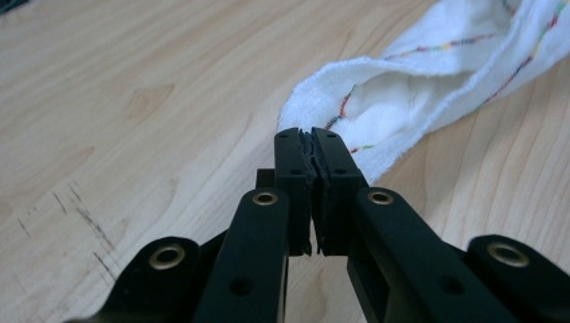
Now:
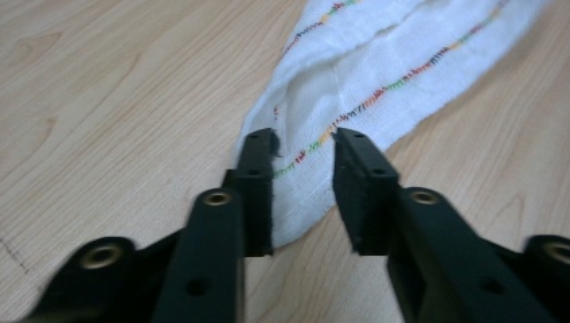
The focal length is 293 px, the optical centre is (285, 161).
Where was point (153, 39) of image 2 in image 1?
[265, 97]
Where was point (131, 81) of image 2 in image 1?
[247, 143]
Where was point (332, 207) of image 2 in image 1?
hidden
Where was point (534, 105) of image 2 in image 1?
out of view
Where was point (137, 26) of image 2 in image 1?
[247, 81]
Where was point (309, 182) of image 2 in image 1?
hidden
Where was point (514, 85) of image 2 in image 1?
out of view
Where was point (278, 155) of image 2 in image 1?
hidden
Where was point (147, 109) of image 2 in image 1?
hidden
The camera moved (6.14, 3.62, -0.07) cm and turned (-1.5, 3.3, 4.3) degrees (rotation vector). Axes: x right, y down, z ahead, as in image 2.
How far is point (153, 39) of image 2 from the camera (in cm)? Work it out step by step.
Same point in image 1: (265, 97)
Lens distortion: small
Corrected for the turn = (265, 97) rotated by (1.5, -3.3, -4.3) degrees = (243, 91)
Parallax in x = 243 − 153 = 90 px
Pixels from centre = 243 − 285 = -42 px
Depth = (focal length × move right − pixels from centre × move ahead) / parallax = (293 × 6.14 − (-42) × (-0.07)) / 90 = (1799.02 − 2.94) / 90 = 1796.08 / 90 = 20.0 cm
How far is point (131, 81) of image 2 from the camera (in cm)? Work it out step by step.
Same point in image 1: (247, 143)
Lens distortion: small
Corrected for the turn = (247, 143) rotated by (1.5, -3.3, -4.3) degrees = (228, 139)
Parallax in x = 228 − 131 = 97 px
Pixels from centre = 228 − 285 = -57 px
Depth = (focal length × move right − pixels from centre × move ahead) / parallax = (293 × 6.14 − (-57) × (-0.07)) / 97 = (1799.02 − 3.99) / 97 = 1795.03 / 97 = 18.5 cm
